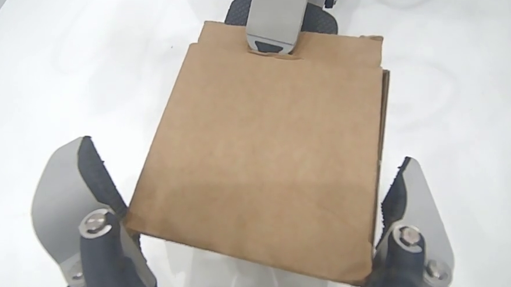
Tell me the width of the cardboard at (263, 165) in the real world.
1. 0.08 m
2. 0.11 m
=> 1
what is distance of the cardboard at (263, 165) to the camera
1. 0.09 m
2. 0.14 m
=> 1
